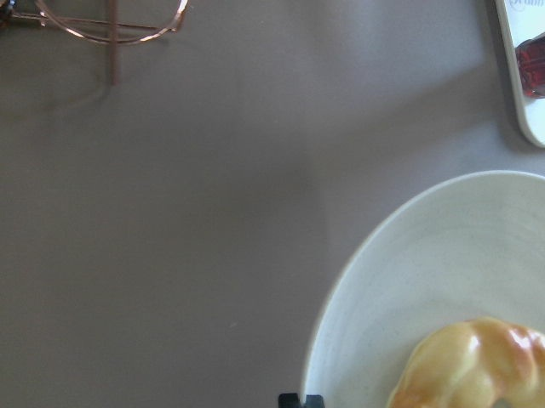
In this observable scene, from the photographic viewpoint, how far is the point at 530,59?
1.410 ft

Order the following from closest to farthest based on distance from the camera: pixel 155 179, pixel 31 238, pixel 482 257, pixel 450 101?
pixel 482 257, pixel 31 238, pixel 155 179, pixel 450 101

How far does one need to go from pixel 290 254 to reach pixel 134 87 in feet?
0.54

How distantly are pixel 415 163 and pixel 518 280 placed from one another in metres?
0.18

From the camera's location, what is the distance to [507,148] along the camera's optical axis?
0.41 meters

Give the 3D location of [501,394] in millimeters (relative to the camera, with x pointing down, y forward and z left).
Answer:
(80, 166, -97)

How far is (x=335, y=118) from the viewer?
335mm

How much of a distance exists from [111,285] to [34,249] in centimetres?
5.0

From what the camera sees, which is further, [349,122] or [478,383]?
[349,122]

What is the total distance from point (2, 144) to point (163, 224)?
10.8 centimetres

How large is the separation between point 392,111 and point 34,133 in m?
0.28

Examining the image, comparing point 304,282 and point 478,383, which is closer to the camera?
point 478,383

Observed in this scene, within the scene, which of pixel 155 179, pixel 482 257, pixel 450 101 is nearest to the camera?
pixel 482 257

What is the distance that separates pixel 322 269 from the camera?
1.016 ft

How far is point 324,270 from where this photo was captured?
1.018 feet

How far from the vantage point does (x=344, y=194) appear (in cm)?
32.8

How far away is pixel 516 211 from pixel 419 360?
0.09m

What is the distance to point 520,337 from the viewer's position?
0.572 ft

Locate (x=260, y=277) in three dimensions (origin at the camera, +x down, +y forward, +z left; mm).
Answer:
(52, 290, 9)

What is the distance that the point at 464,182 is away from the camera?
0.19 meters

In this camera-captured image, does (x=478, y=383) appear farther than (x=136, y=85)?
No

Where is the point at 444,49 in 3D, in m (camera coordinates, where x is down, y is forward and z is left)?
(-0.157, 0.396, -0.171)

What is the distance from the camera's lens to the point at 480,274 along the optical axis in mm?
196
